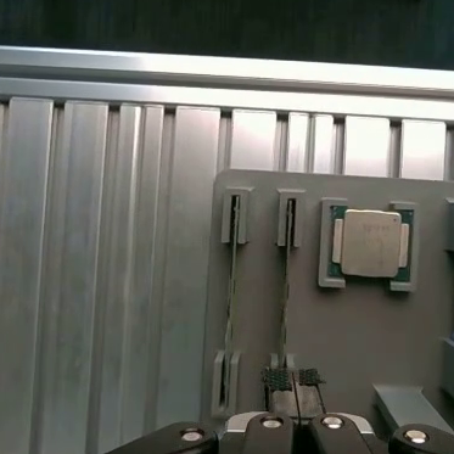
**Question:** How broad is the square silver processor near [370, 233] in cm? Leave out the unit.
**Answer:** 3.8

